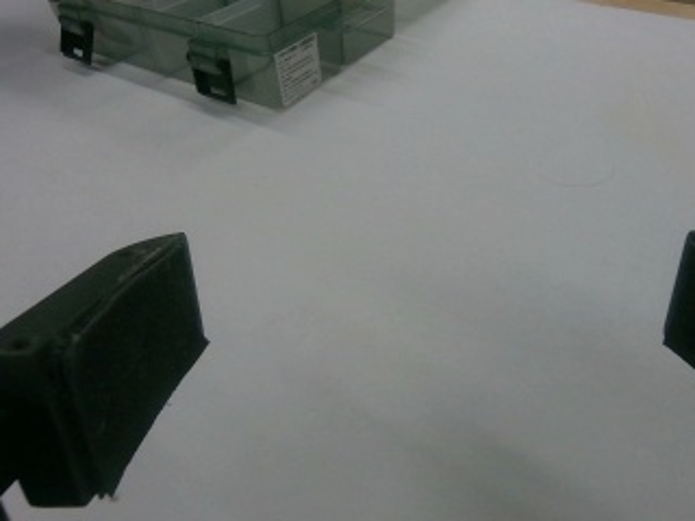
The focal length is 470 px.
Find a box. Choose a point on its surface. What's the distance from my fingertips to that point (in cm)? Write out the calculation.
Where the fingertips would meet: at (436, 288), depth ≈ 11.2 cm
Box: at (220, 33), depth ≈ 23.9 cm
Ahead = object depth - fingertip depth = 23.9 - 11.2 = 12.7 cm
Right of the fingertips ≈ -9.9 cm
Down from the fingertips ≈ -12.2 cm
Straight-line distance = √(ahead² + right² + down²) = √(12.7² + (-9.9)² + (-12.2)²) = 20.2 cm
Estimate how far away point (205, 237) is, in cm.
19.7
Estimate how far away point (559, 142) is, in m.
0.240
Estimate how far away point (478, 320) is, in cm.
16.5
